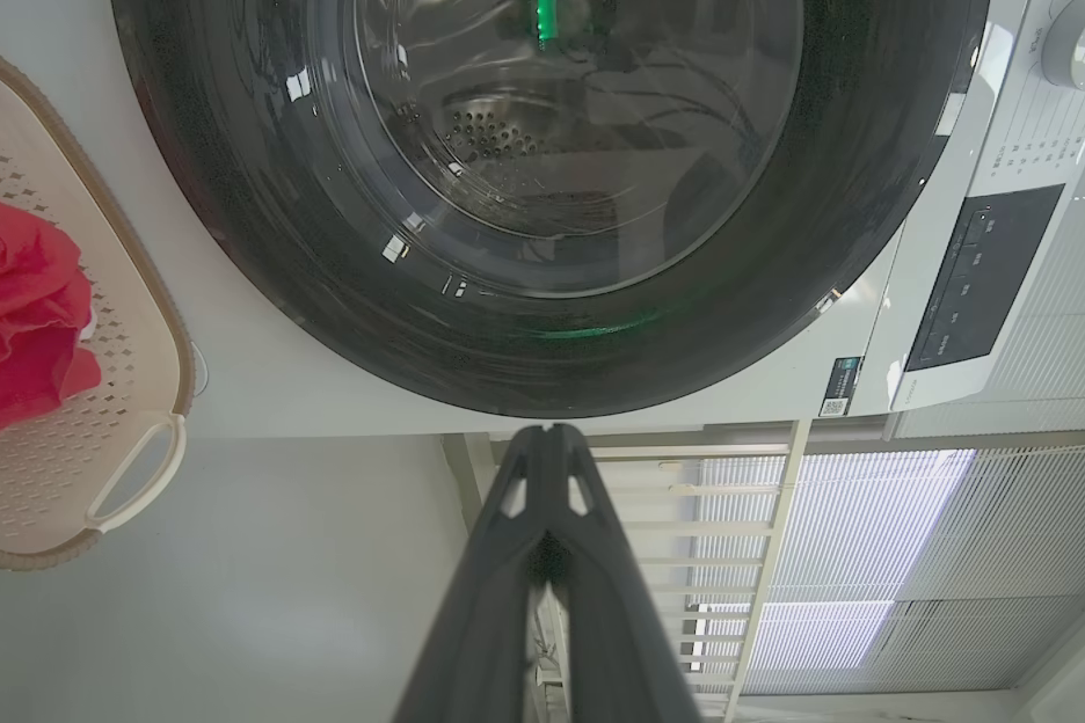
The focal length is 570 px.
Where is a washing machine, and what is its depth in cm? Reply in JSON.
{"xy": [620, 185], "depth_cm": 38.7}
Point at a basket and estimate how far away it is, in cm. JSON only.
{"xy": [7, 502], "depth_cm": 35.5}
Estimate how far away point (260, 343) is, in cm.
46.1
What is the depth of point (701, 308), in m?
0.390
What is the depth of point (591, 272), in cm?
41.0
